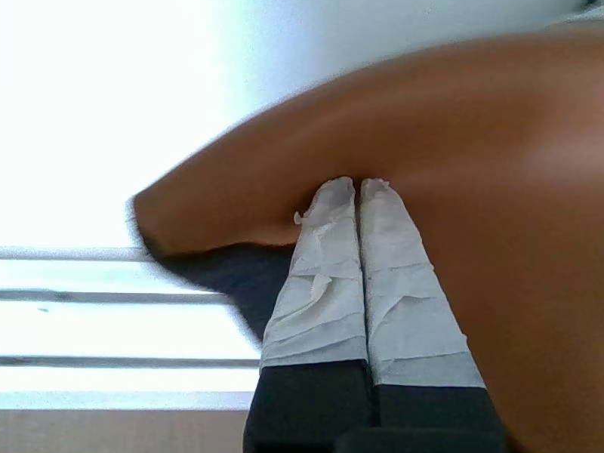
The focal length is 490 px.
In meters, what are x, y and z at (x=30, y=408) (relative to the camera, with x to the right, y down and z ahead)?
(-0.167, 0.112, 0.302)

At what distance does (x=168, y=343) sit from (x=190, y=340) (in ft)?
0.044

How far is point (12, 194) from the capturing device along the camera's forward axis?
0.911ft

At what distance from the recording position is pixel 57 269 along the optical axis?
0.962ft

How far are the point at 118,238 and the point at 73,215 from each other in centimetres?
2.8

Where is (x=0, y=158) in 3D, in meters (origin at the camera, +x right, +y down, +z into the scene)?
(-0.166, -0.038, 0.268)

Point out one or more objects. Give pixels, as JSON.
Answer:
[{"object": "cushion", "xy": [574, 204]}]

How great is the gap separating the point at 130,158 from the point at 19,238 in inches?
3.39

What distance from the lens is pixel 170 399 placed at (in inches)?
11.95

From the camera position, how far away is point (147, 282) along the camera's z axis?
0.295 meters

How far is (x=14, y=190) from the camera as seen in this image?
10.92 inches

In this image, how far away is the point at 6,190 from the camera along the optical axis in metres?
0.276

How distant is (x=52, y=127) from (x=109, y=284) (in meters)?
0.096

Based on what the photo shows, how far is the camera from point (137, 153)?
27.0 cm

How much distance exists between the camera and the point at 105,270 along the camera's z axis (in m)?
0.295
